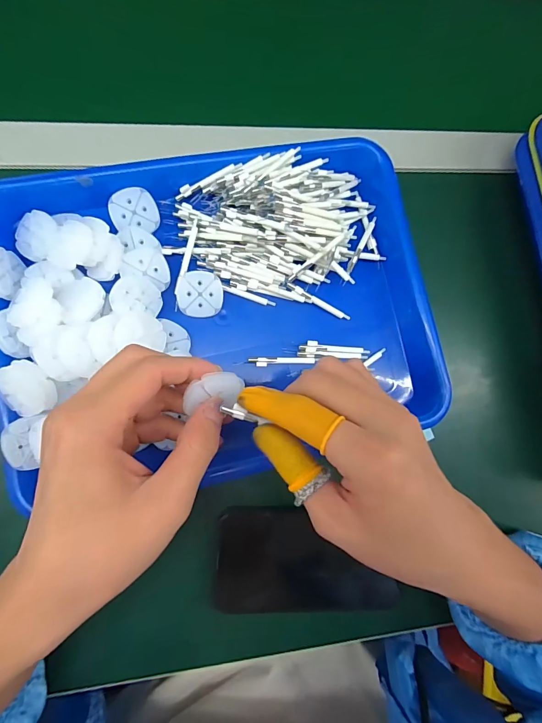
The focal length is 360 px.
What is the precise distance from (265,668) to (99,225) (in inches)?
15.70

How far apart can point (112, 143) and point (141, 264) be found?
4.77 inches

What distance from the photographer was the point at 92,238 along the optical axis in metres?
0.253

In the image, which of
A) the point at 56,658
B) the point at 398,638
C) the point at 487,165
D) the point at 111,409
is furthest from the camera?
the point at 487,165

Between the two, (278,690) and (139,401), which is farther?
(278,690)

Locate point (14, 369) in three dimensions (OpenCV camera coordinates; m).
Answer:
(-0.162, 0.005, 0.227)

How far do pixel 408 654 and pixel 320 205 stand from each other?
1.221 ft

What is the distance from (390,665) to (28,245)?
0.432 m

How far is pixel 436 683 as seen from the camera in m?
0.297

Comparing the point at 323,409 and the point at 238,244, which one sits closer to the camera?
the point at 323,409

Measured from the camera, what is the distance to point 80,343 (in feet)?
0.758

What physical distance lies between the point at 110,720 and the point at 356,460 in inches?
14.69

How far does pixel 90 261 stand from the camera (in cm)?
25.6

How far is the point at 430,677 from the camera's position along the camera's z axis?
0.997ft

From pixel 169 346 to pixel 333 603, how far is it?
0.354 m

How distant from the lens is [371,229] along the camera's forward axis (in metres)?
0.313

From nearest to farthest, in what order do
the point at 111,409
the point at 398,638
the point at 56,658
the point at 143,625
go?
the point at 111,409
the point at 56,658
the point at 143,625
the point at 398,638

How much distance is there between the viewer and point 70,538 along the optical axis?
161 millimetres

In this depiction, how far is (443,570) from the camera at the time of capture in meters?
0.179

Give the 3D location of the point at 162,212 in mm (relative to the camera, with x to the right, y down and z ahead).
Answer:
(-88, -120, 291)

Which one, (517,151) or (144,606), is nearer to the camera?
(144,606)

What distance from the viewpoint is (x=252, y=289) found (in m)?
0.292

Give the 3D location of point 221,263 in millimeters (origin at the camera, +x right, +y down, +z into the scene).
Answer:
(-39, -78, 286)
